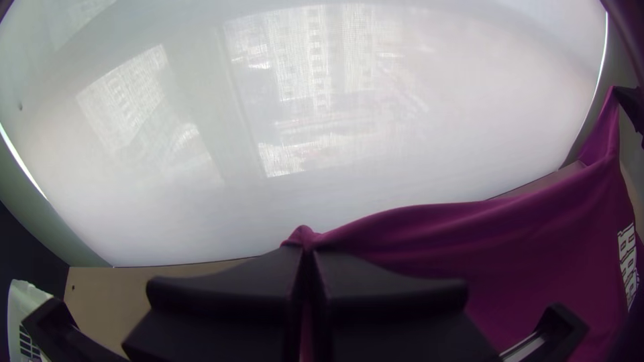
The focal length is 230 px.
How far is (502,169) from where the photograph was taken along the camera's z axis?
0.586ft

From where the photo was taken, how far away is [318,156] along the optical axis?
0.729 feet

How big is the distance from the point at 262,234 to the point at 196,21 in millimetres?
275

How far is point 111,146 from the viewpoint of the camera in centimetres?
27.6

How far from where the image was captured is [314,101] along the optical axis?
0.259 meters

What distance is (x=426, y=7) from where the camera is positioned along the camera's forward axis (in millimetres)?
223

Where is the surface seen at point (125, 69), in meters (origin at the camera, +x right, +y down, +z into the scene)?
(-0.253, -0.164, 0.220)

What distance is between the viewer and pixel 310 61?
266mm

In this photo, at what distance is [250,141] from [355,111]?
0.404ft

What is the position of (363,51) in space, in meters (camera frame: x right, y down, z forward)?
(0.077, -0.179, 0.264)

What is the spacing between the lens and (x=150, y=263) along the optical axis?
16.0 centimetres

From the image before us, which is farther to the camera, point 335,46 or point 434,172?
point 335,46

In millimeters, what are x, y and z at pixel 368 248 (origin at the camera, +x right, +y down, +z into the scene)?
(32, 32, 111)

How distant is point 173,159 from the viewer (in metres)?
0.249

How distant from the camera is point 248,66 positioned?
0.259 metres

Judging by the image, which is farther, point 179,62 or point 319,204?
point 179,62

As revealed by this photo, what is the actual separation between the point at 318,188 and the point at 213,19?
253 millimetres

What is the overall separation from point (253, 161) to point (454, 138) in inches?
8.70

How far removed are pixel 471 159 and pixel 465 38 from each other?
228 mm

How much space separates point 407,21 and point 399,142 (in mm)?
185

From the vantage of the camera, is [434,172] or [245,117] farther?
[245,117]
